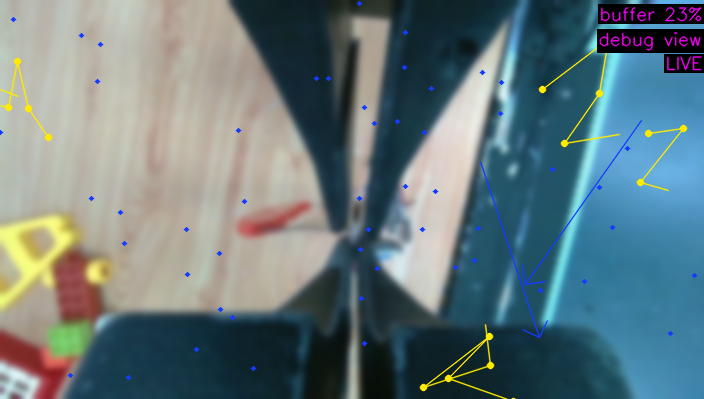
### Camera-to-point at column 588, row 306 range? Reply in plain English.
Approximately 440mm.

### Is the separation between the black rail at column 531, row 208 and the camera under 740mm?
yep

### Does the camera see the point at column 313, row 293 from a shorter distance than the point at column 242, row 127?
yep

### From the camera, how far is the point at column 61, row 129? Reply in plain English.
It's 400mm away.

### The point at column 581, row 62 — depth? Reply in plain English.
About 410mm.

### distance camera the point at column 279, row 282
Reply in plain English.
426mm or so.

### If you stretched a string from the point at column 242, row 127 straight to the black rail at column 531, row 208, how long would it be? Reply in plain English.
My estimate is 351mm.

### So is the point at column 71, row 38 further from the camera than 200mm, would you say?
yep

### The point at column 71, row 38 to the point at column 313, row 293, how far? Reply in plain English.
That's roughly 476mm.

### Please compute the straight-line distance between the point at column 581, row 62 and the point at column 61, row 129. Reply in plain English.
My estimate is 598mm.

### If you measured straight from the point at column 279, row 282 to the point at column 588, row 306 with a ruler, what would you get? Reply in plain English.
Estimated: 380mm.

